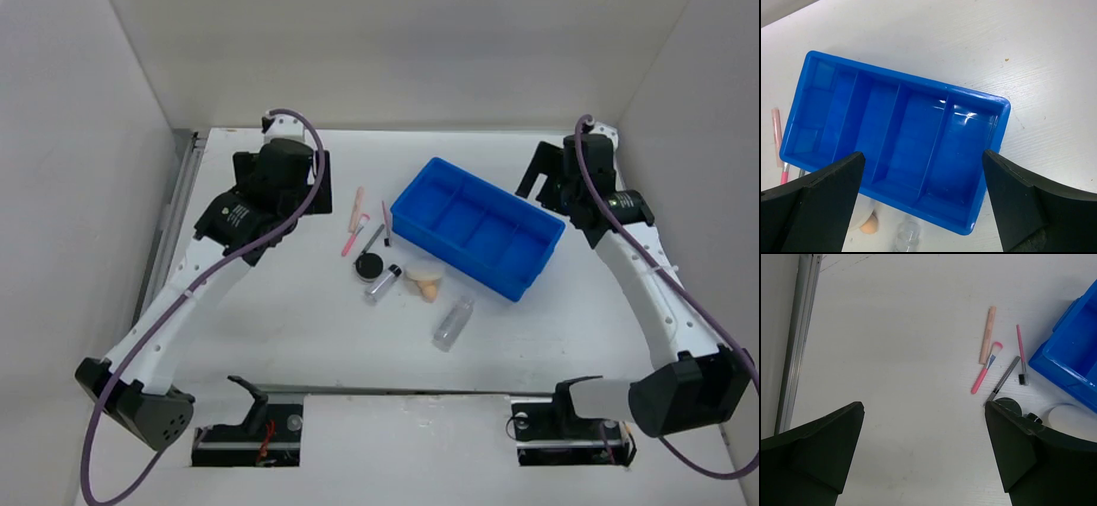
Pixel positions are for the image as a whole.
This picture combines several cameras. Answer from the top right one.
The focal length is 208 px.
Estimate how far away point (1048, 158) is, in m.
0.342
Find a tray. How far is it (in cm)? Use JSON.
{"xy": [1000, 136], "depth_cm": 28.6}
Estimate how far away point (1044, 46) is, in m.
0.350
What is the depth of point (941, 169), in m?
0.376
